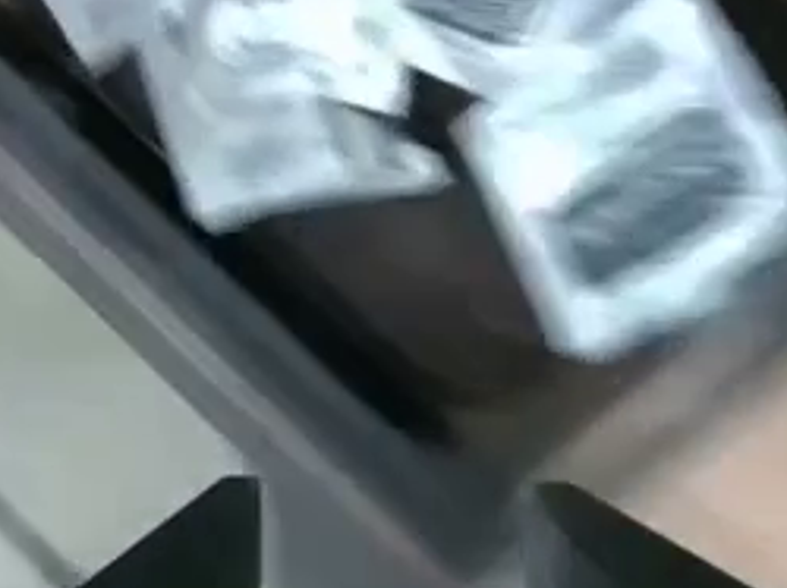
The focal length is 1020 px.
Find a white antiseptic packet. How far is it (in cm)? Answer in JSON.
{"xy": [643, 168], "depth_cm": 20.3}
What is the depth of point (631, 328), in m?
0.217
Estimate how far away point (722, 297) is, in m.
0.213
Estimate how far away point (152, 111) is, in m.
0.249
